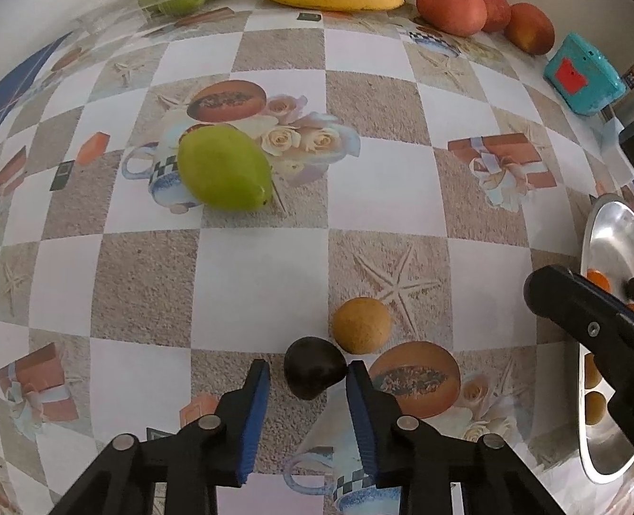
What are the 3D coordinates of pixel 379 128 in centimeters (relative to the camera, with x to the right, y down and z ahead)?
(3.9, -8.0, 16.6)

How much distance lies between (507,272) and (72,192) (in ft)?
0.937

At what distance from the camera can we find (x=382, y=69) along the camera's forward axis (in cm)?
18.0

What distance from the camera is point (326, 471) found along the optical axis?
112 millimetres

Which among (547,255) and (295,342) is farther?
(547,255)

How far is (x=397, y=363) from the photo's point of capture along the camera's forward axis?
0.428 feet

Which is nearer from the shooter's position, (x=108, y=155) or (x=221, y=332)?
(x=221, y=332)

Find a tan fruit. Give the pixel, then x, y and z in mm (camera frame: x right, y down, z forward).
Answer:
[362,325], at (18, 27, 114)

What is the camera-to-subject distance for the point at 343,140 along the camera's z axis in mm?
161

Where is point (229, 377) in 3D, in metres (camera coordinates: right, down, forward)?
(-0.041, 0.056, 0.124)

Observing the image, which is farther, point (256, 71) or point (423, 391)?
point (256, 71)

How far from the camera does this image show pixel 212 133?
0.120 meters

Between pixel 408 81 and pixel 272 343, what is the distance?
199mm

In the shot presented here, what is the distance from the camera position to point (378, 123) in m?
0.167

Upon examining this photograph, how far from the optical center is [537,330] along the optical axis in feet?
0.456

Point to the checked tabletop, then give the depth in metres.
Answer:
(252, 283), 0.137 metres

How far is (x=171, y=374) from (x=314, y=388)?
0.234 ft

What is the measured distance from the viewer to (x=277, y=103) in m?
0.167

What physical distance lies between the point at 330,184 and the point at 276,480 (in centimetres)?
15.5
